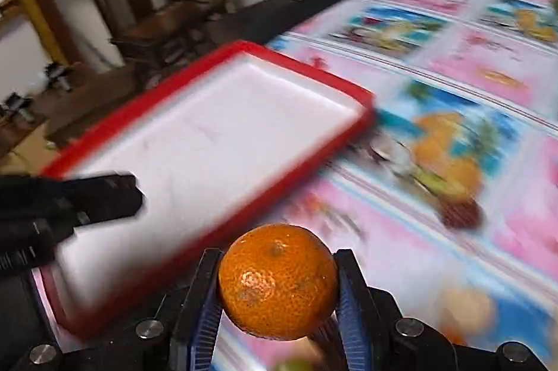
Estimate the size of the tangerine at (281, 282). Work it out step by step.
Actual size ≈ 3.6 cm
Edge pixels: (218, 282), (337, 282)
Size in pixels = 337 - 218 = 119 px
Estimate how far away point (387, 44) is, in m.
0.396
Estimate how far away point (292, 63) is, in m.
0.357
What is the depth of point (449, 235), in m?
0.219
